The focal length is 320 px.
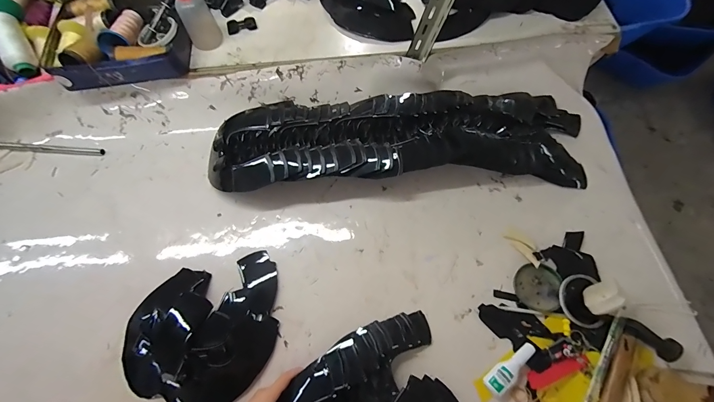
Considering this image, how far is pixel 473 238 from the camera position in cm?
58.7

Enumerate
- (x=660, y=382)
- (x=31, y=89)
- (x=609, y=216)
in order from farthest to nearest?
(x=31, y=89) → (x=609, y=216) → (x=660, y=382)

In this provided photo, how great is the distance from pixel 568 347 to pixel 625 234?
25.1cm

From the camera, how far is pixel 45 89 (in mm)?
667

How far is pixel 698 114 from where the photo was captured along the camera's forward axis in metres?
1.39

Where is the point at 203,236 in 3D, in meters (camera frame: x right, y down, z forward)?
(-0.298, 0.069, 0.616)

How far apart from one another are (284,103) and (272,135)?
0.07m

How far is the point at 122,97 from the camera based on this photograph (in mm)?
684

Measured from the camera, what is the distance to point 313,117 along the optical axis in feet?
2.11

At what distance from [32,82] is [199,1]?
0.40 metres

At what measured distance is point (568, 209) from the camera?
606 millimetres

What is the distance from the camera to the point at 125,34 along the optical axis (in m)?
0.67

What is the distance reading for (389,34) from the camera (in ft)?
2.32

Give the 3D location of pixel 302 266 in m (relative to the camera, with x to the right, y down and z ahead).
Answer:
(-0.100, 0.122, 0.583)

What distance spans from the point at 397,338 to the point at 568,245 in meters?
0.35

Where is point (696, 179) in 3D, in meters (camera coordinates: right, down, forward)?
(1.385, -0.086, 1.293)

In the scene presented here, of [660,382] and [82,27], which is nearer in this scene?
[660,382]

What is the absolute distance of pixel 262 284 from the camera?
571mm

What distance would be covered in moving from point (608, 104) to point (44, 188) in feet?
6.85

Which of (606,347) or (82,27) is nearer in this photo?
(606,347)

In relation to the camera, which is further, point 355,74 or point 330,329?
point 355,74

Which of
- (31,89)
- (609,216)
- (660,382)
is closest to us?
(660,382)

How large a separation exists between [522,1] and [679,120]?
1300mm
